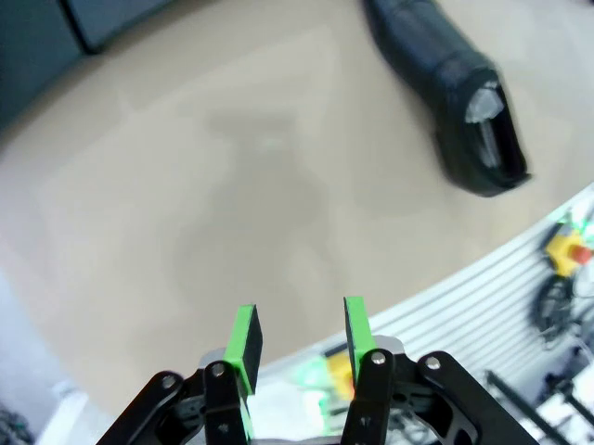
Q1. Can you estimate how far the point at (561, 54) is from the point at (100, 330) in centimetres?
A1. 73.3 cm

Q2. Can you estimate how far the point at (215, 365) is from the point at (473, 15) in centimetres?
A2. 44.0 cm

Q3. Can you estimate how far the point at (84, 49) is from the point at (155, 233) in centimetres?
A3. 19.9 cm

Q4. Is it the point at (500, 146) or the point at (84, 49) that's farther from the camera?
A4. The point at (500, 146)

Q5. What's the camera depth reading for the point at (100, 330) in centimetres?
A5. 34.8 cm

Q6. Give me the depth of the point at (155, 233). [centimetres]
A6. 33.2 cm

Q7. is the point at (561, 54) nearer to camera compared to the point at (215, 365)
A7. No

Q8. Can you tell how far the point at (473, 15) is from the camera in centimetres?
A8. 31.1 cm

